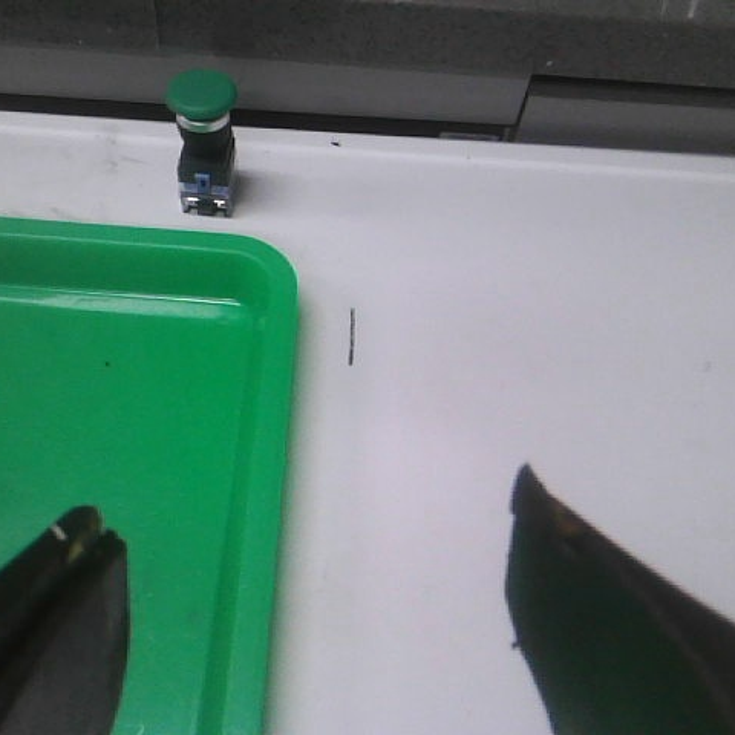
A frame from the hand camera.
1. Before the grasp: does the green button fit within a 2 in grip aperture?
yes
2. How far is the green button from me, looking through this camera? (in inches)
16 in
